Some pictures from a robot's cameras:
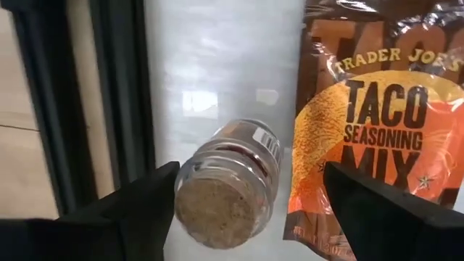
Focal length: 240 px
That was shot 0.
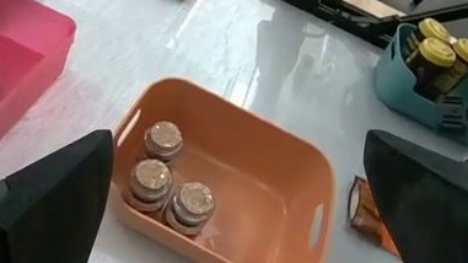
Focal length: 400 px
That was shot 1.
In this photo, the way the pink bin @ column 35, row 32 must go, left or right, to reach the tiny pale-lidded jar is right.
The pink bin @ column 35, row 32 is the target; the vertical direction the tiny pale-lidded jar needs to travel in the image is up.
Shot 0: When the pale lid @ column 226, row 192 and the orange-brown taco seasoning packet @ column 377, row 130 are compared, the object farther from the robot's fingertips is the orange-brown taco seasoning packet.
